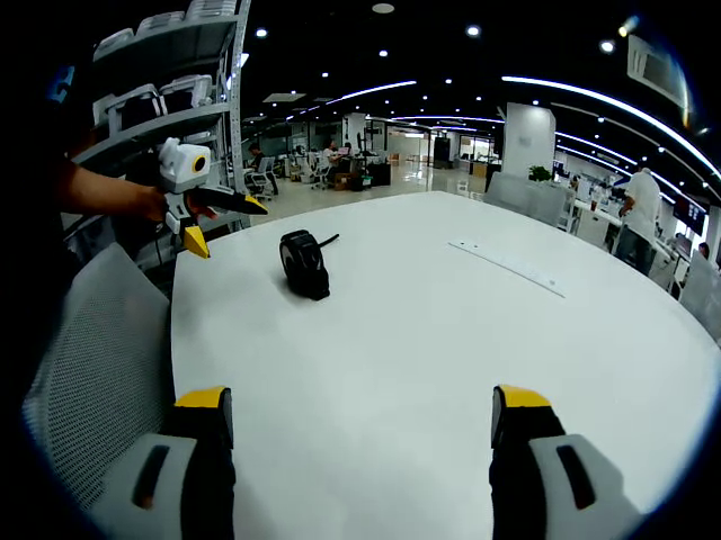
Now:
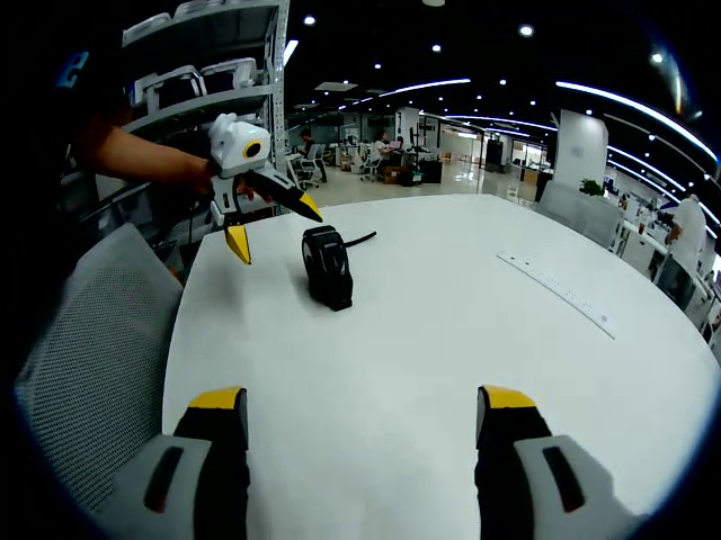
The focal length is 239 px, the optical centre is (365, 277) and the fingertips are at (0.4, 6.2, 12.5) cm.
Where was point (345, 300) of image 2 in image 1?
[324, 290]
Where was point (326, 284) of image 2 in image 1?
[306, 278]
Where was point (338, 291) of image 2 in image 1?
[317, 284]
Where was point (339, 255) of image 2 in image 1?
[316, 253]
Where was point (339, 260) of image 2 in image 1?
[316, 257]
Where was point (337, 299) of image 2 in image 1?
[317, 290]
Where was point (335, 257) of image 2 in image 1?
[312, 254]
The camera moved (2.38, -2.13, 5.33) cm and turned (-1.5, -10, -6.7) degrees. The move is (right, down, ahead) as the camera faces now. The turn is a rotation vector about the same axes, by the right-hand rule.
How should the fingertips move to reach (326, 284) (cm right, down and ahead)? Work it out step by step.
Match in image 1: (306, 278)
Lens distortion: small
Without the rotation = (306, 278) rotated by (1.5, 10, 6.7) degrees = (349, 267)
Shift in x = 349 - 326 = 23 px
Pixels from centre = 349 - 365 = -16 px
Depth = (focal length · move right - pixels from centre · move ahead) / shift = (239 · 2.38 - (-16) · 5.33) / 23 = (568.82 - (-85.28)) / 23 = 654.1 / 23 = 28.4 cm
Right of the camera = (x - centre x) · depth / focal length = (326 - 365) · 28.4 / 239 = -4.6 cm
Down from the camera = (y - centre y) · depth / focal length = (284 - 277) · 28.4 / 239 = 0.8 cm
From the fingertips = (right, down, depth) - fingertips = (-4.6, 0.8, 28.4) - (0.4, 6.2, 12.5) = (-5.0, -5.4, 15.9) cm
Between the fingers? no
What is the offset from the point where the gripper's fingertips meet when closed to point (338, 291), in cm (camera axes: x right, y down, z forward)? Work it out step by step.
Match in image 1: (317, 284)
Lens distortion: small
Without the rotation = (317, 284) rotated by (1.5, 10, 6.7) degrees = (359, 275)
Shift in x = 359 - 338 = 21 px
Pixels from centre = 359 - 365 = -6 px
Depth = (focal length · move right - pixels from centre · move ahead) / shift = (239 · 2.38 - (-6) · 5.33) / 21 = (568.82 - (-31.98)) / 21 = 600.8 / 21 = 28.6 cm
Right of the camera = (x - centre x) · depth / focal length = (338 - 365) · 28.6 / 239 = -3.2 cm
Down from the camera = (y - centre y) · depth / focal length = (291 - 277) · 28.6 / 239 = 1.7 cm
From the fingertips = (right, down, depth) - fingertips = (-3.2, 1.7, 28.6) - (0.4, 6.2, 12.5) = (-3.6, -4.5, 16.1) cm
Between the fingers? no
